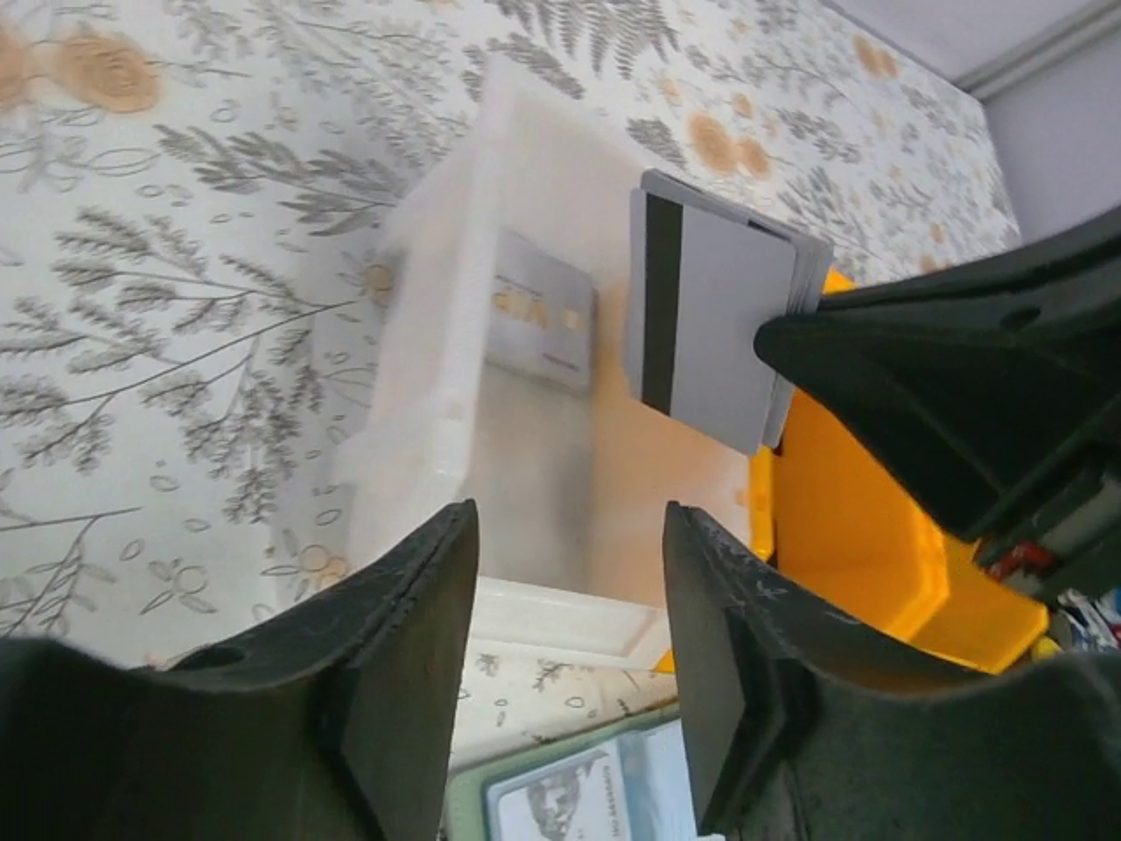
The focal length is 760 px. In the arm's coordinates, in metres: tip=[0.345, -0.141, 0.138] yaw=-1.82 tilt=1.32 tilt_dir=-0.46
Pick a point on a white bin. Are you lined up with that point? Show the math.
White bin: at (536, 176)
Spot straight below the gripper: (333, 599)
Gap right in the image ≈ 0.037 m
Gap up in the image ≈ 0.153 m
Image right, in the arm's axes = (cos(yaw), sin(yaw)) = (cos(-1.82), sin(-1.82)) = (-0.247, -0.969)
Image up, in the arm's axes = (-sin(yaw), cos(yaw)) = (0.969, -0.247)
Move = gap right * image right + gap up * image up = 0.037 * (-0.247, -0.969) + 0.153 * (0.969, -0.247) = (0.139, -0.074) m
New position = tip + move = (0.345, -0.141) + (0.139, -0.074) = (0.484, -0.215) m
Length of the move = sqrt(0.139^2 + (-0.074)^2) = 0.157 m
Lined up (within 0.02 m)? 0.157 >= 0.02, so no
